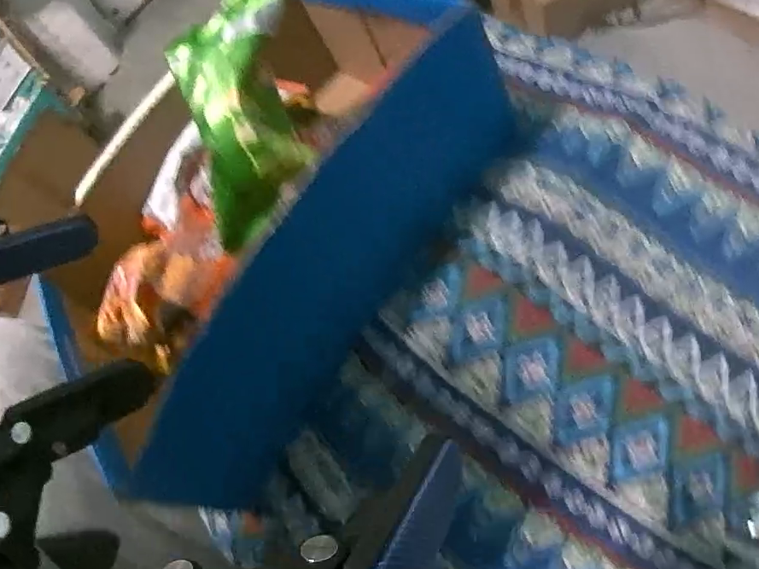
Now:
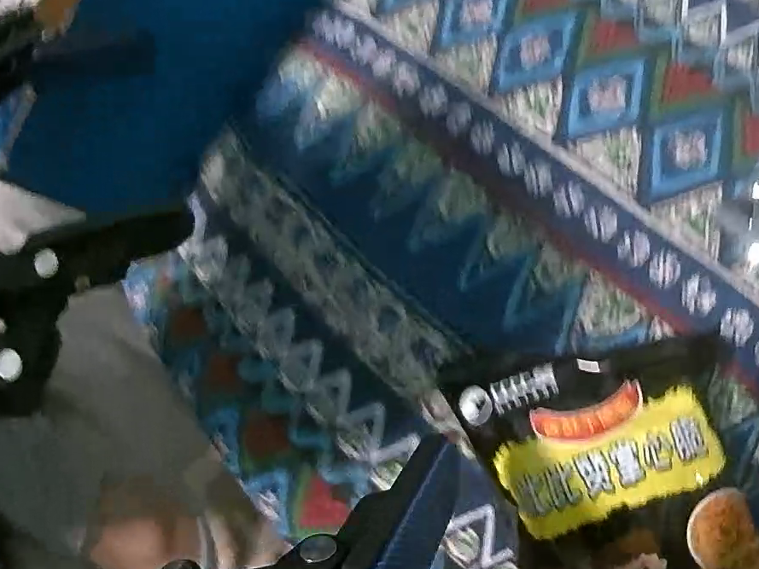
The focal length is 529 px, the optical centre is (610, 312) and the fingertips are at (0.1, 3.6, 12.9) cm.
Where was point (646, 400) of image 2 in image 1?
out of view
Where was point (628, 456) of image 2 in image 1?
out of view
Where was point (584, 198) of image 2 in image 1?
[629, 528]
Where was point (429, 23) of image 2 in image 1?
[494, 380]
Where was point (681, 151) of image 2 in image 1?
[696, 489]
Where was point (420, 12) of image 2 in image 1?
[485, 369]
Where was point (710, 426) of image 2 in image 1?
out of view
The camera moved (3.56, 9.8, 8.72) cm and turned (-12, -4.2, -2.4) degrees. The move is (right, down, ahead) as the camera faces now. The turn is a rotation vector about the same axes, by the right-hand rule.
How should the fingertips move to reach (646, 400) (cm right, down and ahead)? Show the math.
Match in image 1: out of view, so can't triangulate
Depth: about 15.1 cm
Right of the camera = (x - centre x) * depth / focal length = (646 - 610) * 15.1 / 529 = 1.0 cm
Down from the camera = (y - centre y) * depth / focal length = (400 - 312) * 15.1 / 529 = 2.5 cm
Offset = (right, down, depth) - fingertips = (1.0, 2.5, 15.1) - (0.1, 3.6, 12.9) = (0.9, -1.1, 2.2) cm
Is that point where the fingertips would close? no
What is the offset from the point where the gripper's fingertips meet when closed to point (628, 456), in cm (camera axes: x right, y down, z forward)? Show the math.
Match in image 1: out of view, so can't triangulate
Depth: about 14.3 cm
Right of the camera = (x - centre x) * depth / focal length = (628 - 610) * 14.3 / 529 = 0.5 cm
Down from the camera = (y - centre y) * depth / focal length = (456 - 312) * 14.3 / 529 = 3.9 cm
Offset = (right, down, depth) - fingertips = (0.5, 3.9, 14.3) - (0.1, 3.6, 12.9) = (0.4, 0.3, 1.4) cm
Is that point where the fingertips would close? maybe
